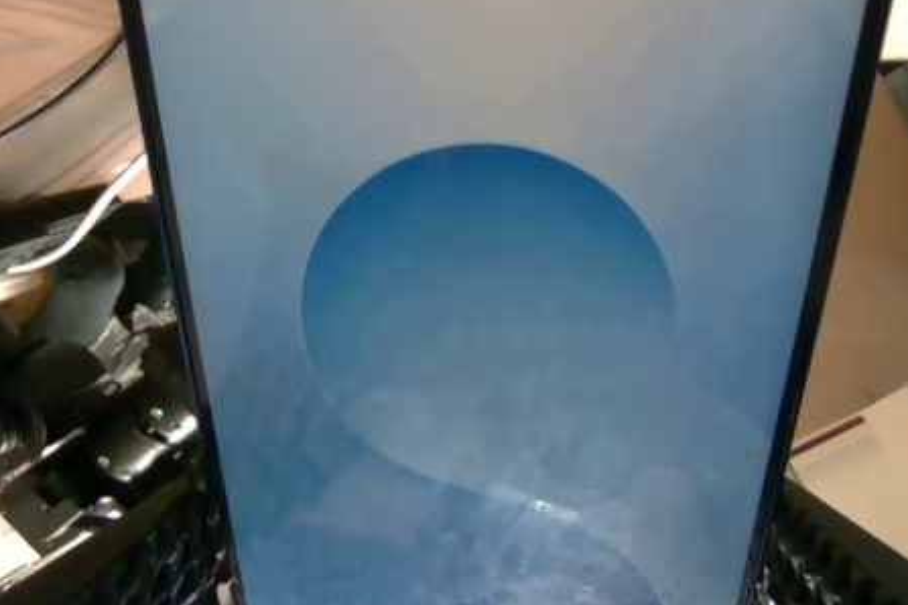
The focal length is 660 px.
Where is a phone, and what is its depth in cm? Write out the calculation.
Location: (506, 114)
Endpoints: (173, 276), (825, 276)
Size in pixels = 825 - 173 = 652 px
Physical size ≈ 7.3 cm
Depth = focal length * physical size / size in pixels = 660 * 7.3 / 652 = 7.4 cm
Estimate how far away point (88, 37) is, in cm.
33.6
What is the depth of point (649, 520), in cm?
8.4
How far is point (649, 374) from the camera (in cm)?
7.8
